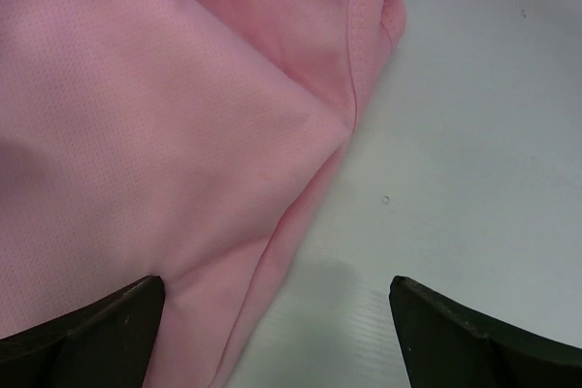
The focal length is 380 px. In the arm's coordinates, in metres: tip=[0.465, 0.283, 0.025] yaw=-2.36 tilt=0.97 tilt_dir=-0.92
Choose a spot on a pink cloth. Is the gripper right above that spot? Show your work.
Pink cloth: at (168, 141)
Going straight down, the gripper lands at: (268, 283)
Error right in the image ≈ -0.041 m
Error up in the image ≈ 0.056 m
Image right, in the arm's axes = (cos(yaw), sin(yaw)) = (cos(-2.36), sin(-2.36)) = (-0.710, -0.704)
Image up, in the arm's axes = (-sin(yaw), cos(yaw)) = (0.704, -0.710)
Move = error right × image right + error up × image up = -0.041 × (-0.710, -0.704) + 0.056 × (0.704, -0.710) = (0.069, -0.011) m
New position = tip + move = (0.465, 0.283) + (0.069, -0.011) = (0.534, 0.272) m
Length of the move = √(0.069² + (-0.011)²) = 0.070 m
Lined up (within 0.02 m)? 0.070 ≥ 0.02, so no
